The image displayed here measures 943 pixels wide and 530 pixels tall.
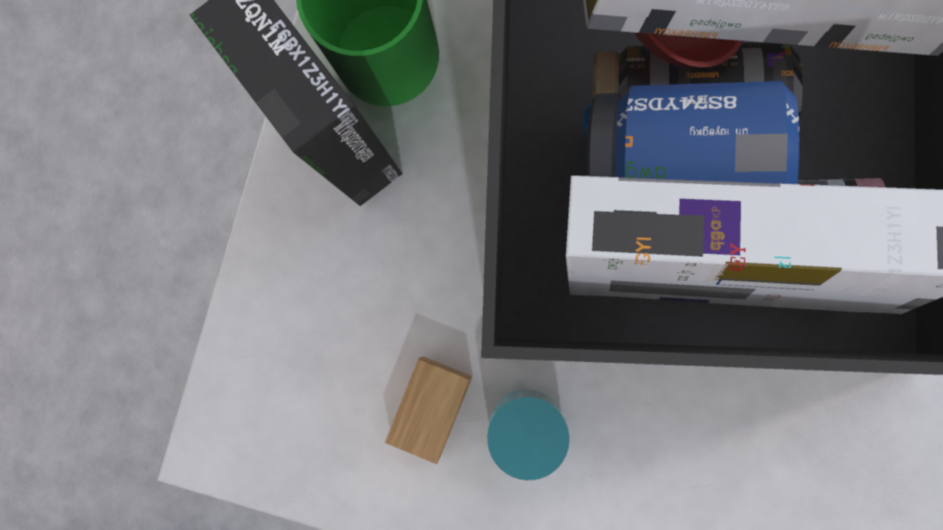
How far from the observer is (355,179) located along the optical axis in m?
0.517

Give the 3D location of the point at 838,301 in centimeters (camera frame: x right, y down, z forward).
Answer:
(17.2, 1.7, 37.4)

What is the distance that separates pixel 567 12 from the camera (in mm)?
586

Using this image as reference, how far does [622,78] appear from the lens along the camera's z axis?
471mm

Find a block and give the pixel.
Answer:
(428, 409)

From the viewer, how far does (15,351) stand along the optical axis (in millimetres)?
1481

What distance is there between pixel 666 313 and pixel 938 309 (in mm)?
175

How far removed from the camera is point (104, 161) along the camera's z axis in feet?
4.922

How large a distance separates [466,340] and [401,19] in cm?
24.1

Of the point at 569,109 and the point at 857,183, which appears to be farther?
the point at 569,109

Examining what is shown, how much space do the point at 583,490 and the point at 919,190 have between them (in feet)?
1.063

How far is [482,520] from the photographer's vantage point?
22.22 inches

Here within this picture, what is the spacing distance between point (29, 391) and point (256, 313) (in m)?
1.125

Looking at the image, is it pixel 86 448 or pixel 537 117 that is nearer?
pixel 537 117

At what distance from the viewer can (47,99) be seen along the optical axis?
59.63 inches

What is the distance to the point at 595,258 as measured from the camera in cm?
33.2

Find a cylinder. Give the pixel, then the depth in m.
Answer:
(527,435), 0.503 m

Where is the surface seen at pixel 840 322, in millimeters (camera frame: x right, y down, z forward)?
(258, 40, 560)

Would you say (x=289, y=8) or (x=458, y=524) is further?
(x=289, y=8)
